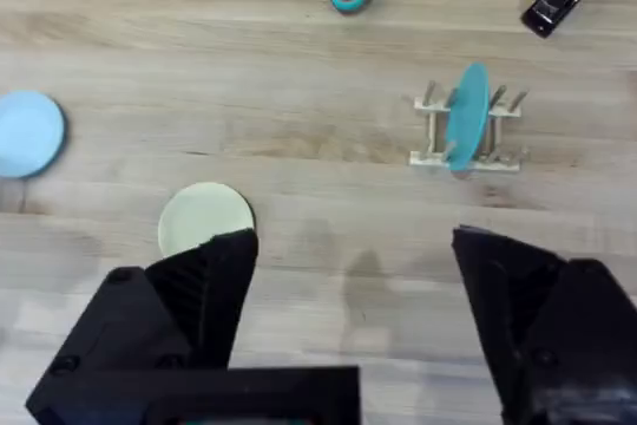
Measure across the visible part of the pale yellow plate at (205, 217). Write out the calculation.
Real size ≈ 11.1 cm
Edges: (157, 228), (244, 199)
Apparent size = √((244 - 157)² + (228 - 199)²) = 92 px
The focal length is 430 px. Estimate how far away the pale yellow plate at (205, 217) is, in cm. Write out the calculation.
Depth = focal length × real size / apparent size = 430 × 11.1 / 92 = 51.9 cm
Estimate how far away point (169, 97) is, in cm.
55.2
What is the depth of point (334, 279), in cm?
50.3
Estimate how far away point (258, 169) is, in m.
0.530
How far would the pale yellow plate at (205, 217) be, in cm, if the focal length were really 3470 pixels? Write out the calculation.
Depth = focal length × real size / apparent size = 3470 × 11.1 / 92 = 418.7 cm
